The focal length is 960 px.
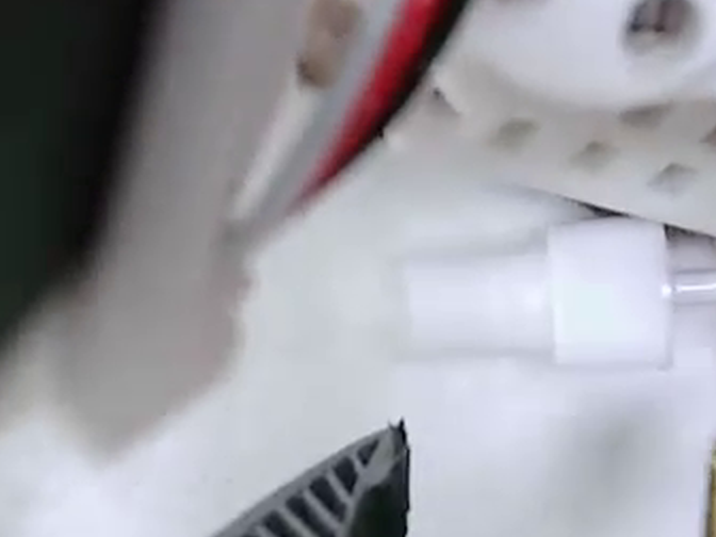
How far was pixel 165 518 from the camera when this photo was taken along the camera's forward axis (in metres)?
0.20

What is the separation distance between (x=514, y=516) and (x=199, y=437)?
0.06 metres

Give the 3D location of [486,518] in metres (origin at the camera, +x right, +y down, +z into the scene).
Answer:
(0.026, 0.050, 0.195)

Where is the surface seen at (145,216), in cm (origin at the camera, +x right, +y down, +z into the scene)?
(-3.3, -0.9, 15.8)

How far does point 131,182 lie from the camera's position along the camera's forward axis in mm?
155

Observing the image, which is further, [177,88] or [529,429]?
[529,429]

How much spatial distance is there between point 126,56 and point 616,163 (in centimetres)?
7.4

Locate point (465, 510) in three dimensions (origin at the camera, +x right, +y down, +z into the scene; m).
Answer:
(0.022, 0.048, 0.195)

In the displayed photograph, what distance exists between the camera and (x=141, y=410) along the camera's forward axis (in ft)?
0.60

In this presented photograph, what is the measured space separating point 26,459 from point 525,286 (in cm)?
10.0

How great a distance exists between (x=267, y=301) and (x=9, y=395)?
0.05 metres

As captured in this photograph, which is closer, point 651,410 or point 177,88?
point 177,88

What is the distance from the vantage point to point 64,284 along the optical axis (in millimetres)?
168

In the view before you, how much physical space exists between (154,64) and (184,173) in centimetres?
1.9

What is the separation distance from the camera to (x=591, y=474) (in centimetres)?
18.7

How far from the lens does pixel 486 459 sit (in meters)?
0.19

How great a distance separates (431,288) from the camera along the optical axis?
163 mm

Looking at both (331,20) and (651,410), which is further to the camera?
(651,410)

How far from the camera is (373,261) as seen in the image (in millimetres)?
161

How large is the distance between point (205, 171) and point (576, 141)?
57 mm

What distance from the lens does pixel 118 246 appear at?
16.2cm
